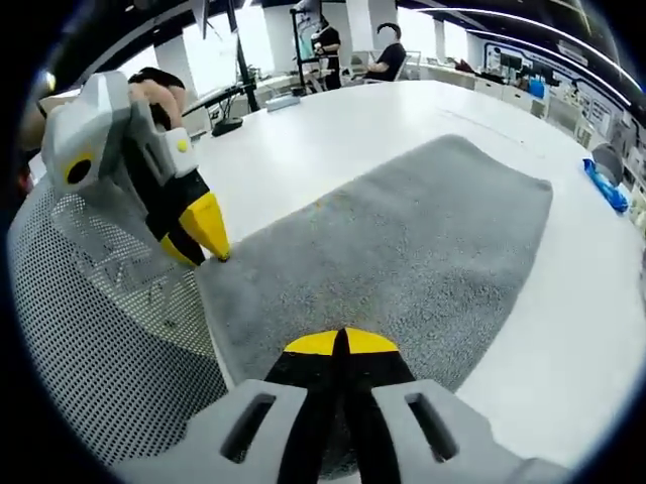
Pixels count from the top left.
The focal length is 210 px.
Question: what depth is the grey towel @ (404, 242) at
[mm] Roughly is fine. Answer in a sentence.
Answer: The estimated depth of the grey towel @ (404, 242) from the camera is 162 mm.

Question: Which of these is closer to the viewer: the white table @ (333, 131) or the point at (501, 296)? Answer in a sentence.
Answer: In this photo, of the white table @ (333, 131) and the point at (501, 296), the one closer to the camera is the point at (501, 296).

Question: If I'm looking through this camera, how far away is the point at (351, 136) in mm? Roughly is fine. Answer in a sentence.
Answer: From where the picture was taken, the point at (351, 136) is about 324 mm away.

Question: Which object has the greater depth, the point at (461, 311) or the point at (458, 84)? Answer in a sentence.
Answer: From the camera's viewpoint, the farther of the point at (461, 311) and the point at (458, 84) is the point at (458, 84).

Question: How far are the grey towel @ (404, 242) and the white table @ (333, 131) from each other in mm? Roughly is fine. Answer in a sentence.
Answer: A straight line from the grey towel @ (404, 242) to the white table @ (333, 131) would be 274 mm long.

Question: Quick one: depth of the point at (156, 177) in mm? Roughly is fine. Answer in a sentence.
Answer: As far as I can tell, the point at (156, 177) is 104 mm from the camera.

Question: how far is it the point at (501, 296) to the point at (461, 311)
[mm] Roughly is fine. Answer in a sentence.
Answer: The straight-line distance between the point at (501, 296) and the point at (461, 311) is 37 mm.

Question: What distance is the point at (179, 267) from the camera at in mm? Roughly is fine. Answer in a sentence.
Answer: The estimated depth of the point at (179, 267) from the camera is 170 mm.

